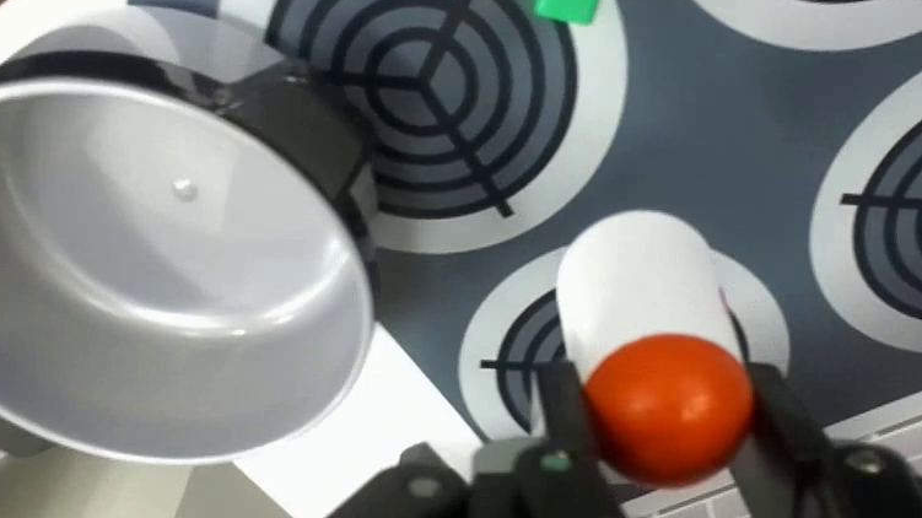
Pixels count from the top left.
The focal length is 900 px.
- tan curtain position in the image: Not in view.
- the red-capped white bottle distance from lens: 17 cm.
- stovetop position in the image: (722,134)
